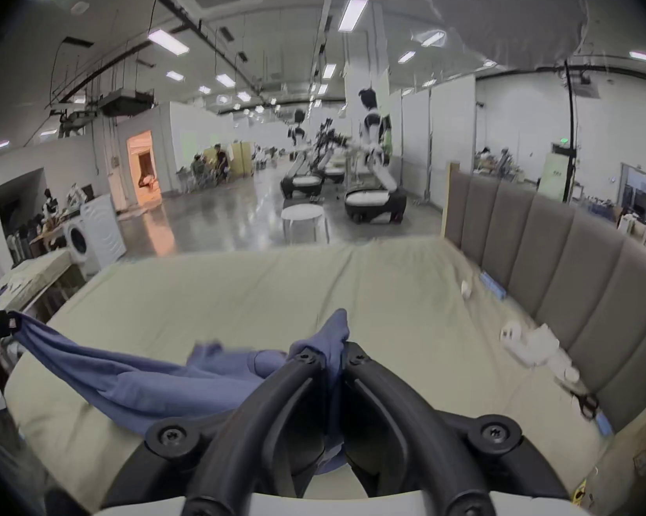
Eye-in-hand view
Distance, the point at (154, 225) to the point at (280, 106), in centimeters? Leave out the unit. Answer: 559.1
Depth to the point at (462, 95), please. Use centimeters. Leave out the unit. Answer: 171.7
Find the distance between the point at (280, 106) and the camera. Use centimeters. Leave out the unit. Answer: 631.2
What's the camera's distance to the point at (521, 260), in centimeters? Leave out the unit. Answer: 50.8
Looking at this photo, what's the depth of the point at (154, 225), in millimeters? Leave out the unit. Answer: 3502
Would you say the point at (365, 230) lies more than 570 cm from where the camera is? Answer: no
